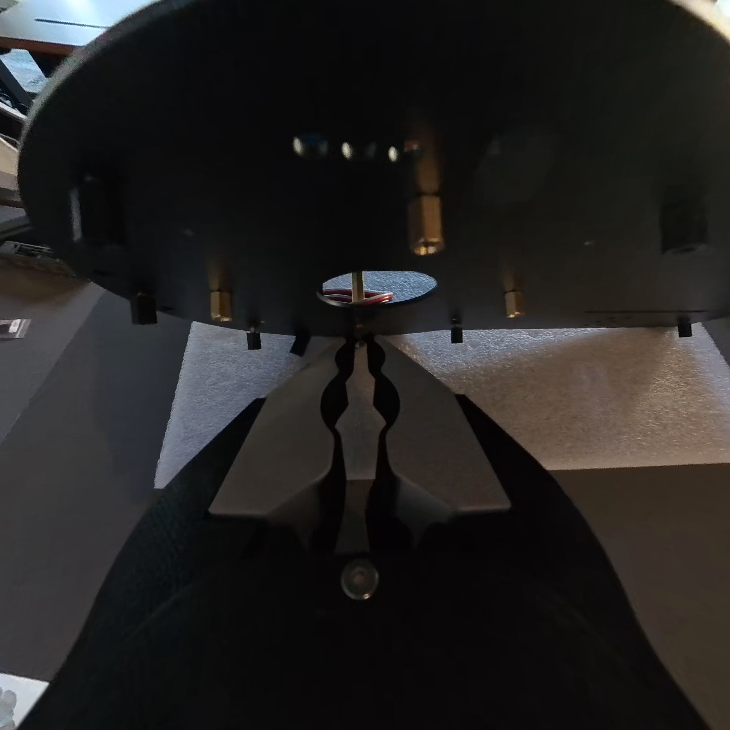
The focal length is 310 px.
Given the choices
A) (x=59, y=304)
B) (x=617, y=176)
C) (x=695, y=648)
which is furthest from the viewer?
(x=59, y=304)

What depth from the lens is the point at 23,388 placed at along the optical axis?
520 mm

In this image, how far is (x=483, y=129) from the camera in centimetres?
4.2

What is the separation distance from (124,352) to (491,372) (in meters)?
0.21

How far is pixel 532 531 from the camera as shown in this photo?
0.06 m

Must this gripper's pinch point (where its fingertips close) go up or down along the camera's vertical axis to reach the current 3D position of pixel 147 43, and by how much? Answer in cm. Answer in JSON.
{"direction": "up", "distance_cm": 1.9}

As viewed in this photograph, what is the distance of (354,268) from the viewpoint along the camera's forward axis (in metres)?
0.08

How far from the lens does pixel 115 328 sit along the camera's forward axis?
0.18 m

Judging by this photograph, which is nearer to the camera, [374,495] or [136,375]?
[374,495]

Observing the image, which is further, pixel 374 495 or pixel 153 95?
pixel 374 495

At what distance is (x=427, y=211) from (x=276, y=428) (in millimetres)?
65

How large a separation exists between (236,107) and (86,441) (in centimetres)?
17.9

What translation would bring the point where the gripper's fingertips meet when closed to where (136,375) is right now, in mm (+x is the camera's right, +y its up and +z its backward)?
(-122, -19, -13)

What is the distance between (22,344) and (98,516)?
665 mm

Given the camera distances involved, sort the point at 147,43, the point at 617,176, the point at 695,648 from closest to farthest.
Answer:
the point at 147,43
the point at 617,176
the point at 695,648

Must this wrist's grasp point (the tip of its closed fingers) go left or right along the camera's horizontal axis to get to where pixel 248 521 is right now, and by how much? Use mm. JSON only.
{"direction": "left", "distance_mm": 22}

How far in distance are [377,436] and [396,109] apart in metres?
0.13

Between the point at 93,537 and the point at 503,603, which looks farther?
the point at 93,537

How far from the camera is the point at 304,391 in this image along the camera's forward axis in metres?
0.10

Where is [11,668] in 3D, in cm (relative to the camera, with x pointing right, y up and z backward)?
(-13.0, -11.2, -11.3)

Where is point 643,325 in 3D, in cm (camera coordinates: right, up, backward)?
(16.4, 2.3, -18.0)

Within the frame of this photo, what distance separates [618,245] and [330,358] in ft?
0.29

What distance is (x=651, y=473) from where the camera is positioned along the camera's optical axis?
0.15 meters

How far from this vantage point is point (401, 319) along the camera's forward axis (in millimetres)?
142

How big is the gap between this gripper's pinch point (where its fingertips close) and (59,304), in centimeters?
75.0

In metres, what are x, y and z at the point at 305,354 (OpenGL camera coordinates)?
(-0.033, 0.006, -0.172)

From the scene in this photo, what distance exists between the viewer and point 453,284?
99 mm
